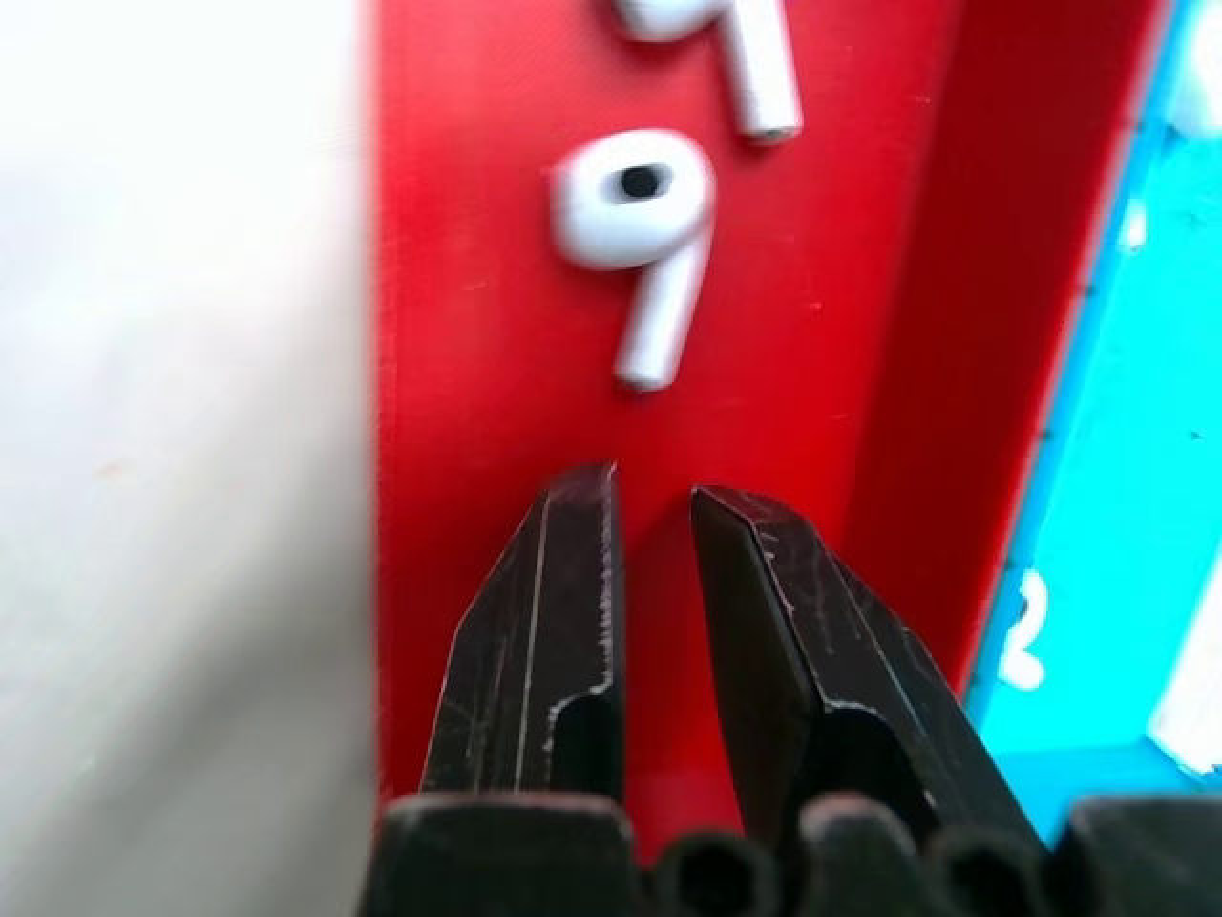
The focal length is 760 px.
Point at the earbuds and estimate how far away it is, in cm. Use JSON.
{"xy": [642, 220], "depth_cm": 9.0}
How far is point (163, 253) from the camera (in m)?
0.089
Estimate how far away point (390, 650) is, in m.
0.107
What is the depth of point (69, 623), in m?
0.100
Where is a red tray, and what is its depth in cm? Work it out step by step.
Position in the image: (478, 384)
Opposite edges: (377, 427), (1037, 427)
Size in pixels = 1037 - 377 = 660 px
Physical size ≈ 7.9 cm
Depth = focal length * physical size / size in pixels = 760 * 7.9 / 660 = 9.1 cm
